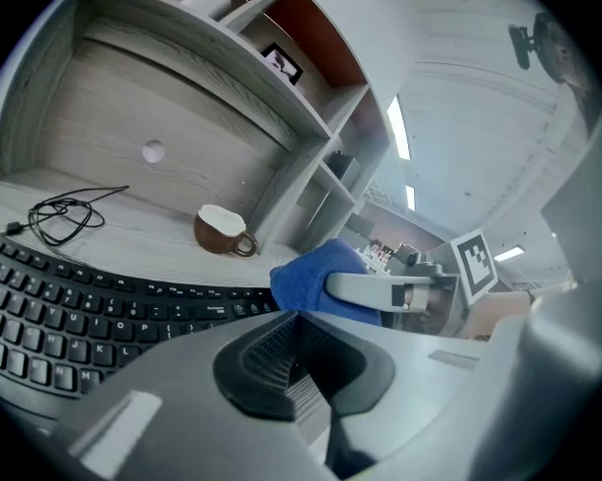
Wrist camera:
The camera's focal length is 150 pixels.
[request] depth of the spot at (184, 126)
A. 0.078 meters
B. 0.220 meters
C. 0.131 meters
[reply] B
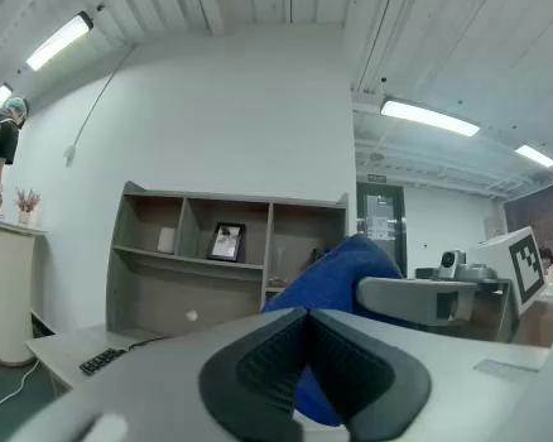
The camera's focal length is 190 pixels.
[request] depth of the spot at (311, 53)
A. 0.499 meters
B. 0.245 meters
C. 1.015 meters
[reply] C
